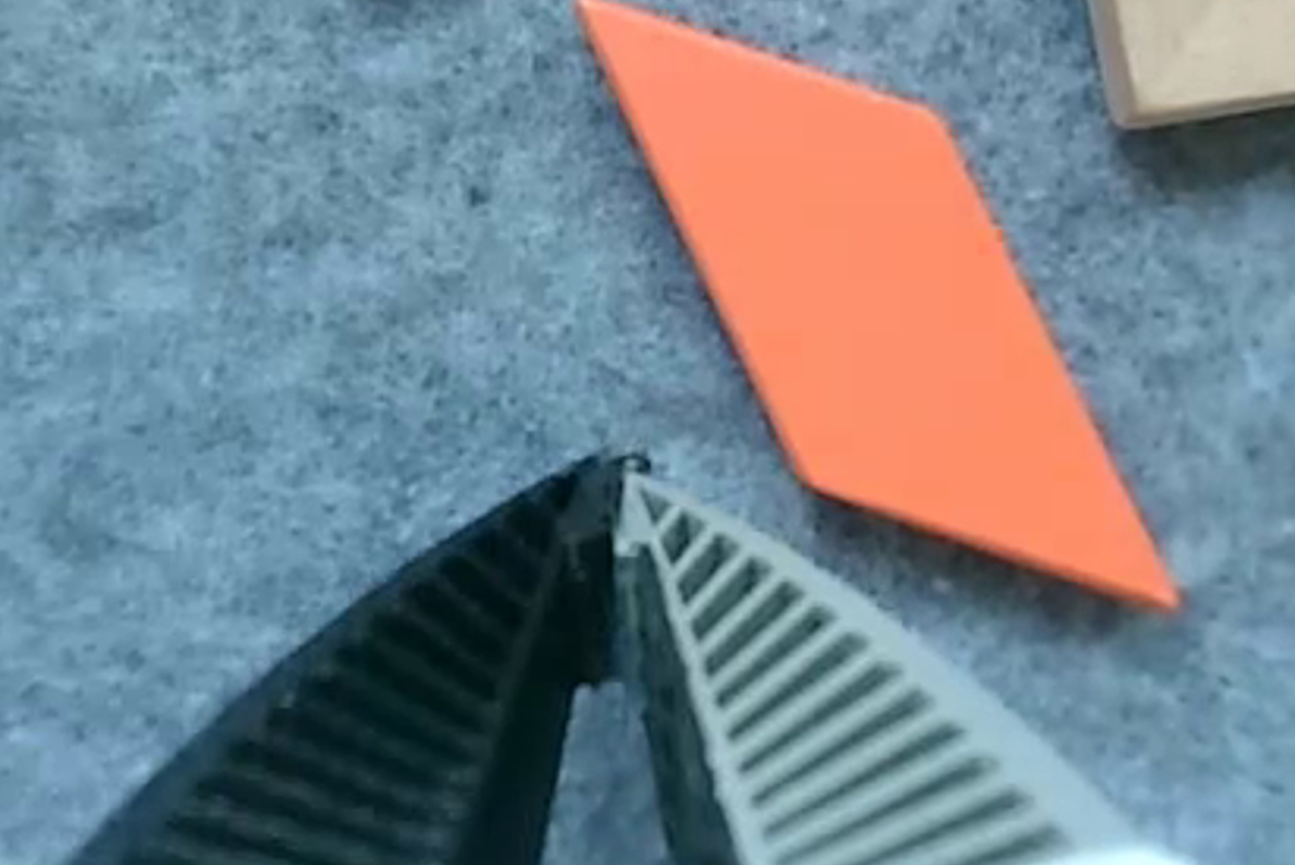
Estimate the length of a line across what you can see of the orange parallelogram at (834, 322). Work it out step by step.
True size ~ 2.5 cm
Endpoints: (745, 367), (1001, 239)
Size in the image = sqrt((1001 - 745)**2 + (367 - 239)**2) = 286 px
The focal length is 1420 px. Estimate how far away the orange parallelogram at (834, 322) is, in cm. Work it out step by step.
Distance = focal length * true size / size in the image = 1420 * 2.5 / 286 = 12.4 cm
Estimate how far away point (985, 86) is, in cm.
13.2
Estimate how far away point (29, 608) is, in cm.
13.5
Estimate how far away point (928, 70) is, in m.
0.13
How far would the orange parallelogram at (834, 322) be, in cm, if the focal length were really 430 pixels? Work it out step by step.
Distance = focal length * true size / size in the image = 430 * 2.5 / 286 = 3.8 cm
